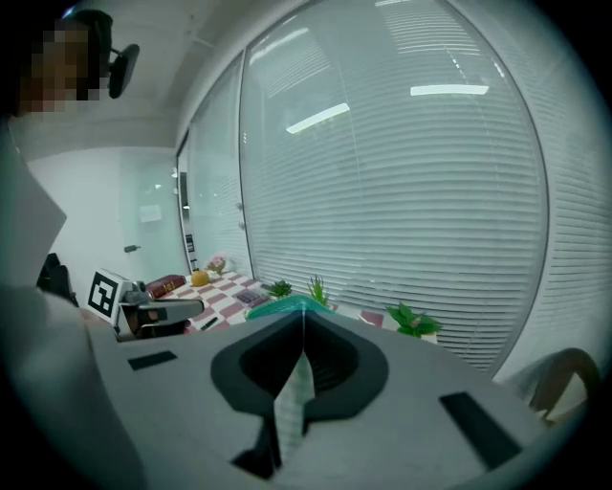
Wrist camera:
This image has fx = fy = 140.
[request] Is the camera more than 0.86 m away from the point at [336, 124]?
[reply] Nope.
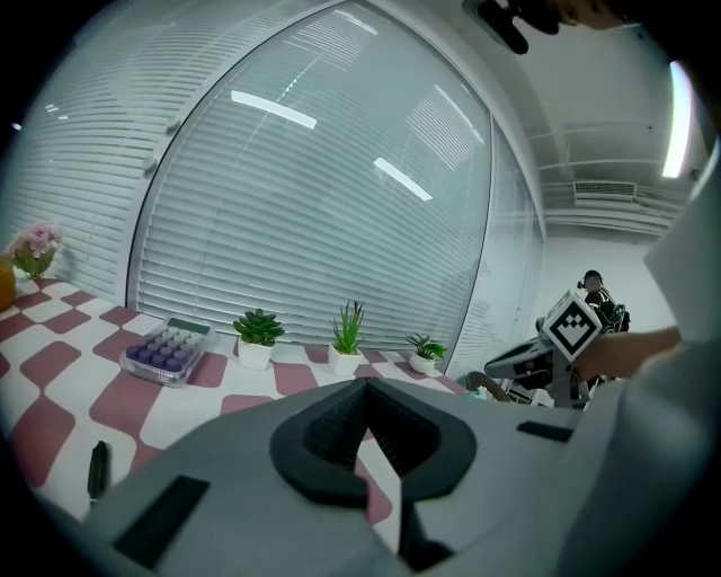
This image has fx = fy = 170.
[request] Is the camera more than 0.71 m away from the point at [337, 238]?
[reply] Nope.
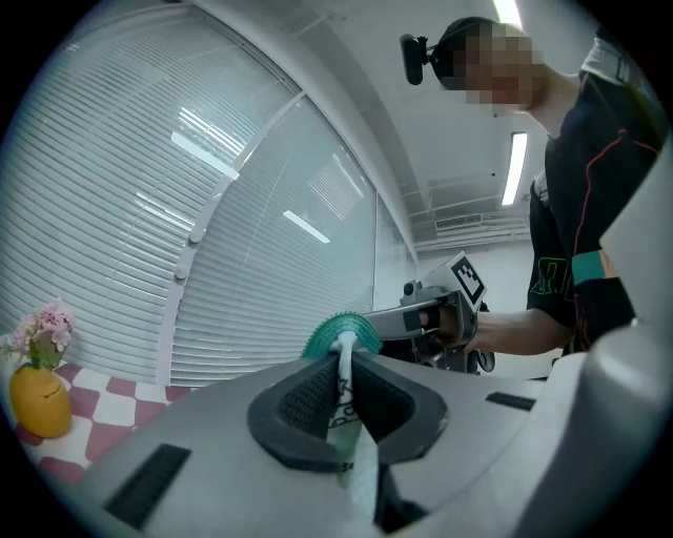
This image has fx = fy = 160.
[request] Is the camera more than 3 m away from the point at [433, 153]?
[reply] Nope.
